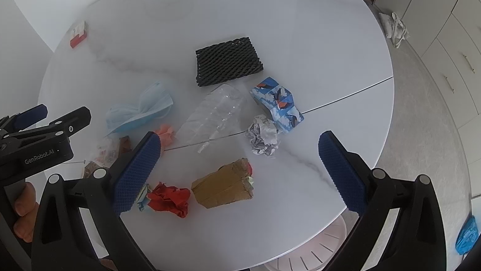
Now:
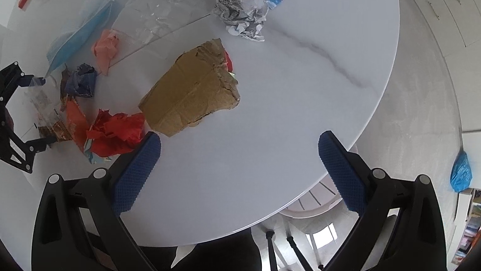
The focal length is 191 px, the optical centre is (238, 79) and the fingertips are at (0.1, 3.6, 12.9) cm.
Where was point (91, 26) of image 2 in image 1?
[151, 116]
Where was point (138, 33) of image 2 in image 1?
[192, 140]
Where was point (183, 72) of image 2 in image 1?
[222, 177]
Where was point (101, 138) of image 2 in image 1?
[158, 200]
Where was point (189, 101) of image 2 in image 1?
[223, 194]
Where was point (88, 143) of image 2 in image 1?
[146, 199]
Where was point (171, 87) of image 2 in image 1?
[214, 184]
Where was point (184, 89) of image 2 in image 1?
[222, 187]
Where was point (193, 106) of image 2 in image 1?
[225, 197]
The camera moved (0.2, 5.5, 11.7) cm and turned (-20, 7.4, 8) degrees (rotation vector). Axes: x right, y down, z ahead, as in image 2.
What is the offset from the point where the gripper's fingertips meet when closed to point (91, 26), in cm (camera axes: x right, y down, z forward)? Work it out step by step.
In image 1: (151, 116)
Lens distortion: too large to triangulate
Estimated depth ≈ 20.1 cm
Right of the camera ≈ -20.8 cm
Down from the camera ≈ -7.5 cm
Offset = (right, down, depth) - fingertips = (-20.8, -7.5, 20.1) - (0.1, 3.6, 12.9) = (-20.9, -11.1, 7.2) cm
Between the fingers? no
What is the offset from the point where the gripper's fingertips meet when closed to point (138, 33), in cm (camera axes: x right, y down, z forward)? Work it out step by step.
In image 1: (192, 140)
Lens distortion: too large to triangulate
Estimated depth ≈ 15.9 cm
Right of the camera ≈ -9.5 cm
Down from the camera ≈ -4.4 cm
Offset = (right, down, depth) - fingertips = (-9.5, -4.4, 15.9) - (0.1, 3.6, 12.9) = (-9.6, -8.0, 3.0) cm
Between the fingers? no
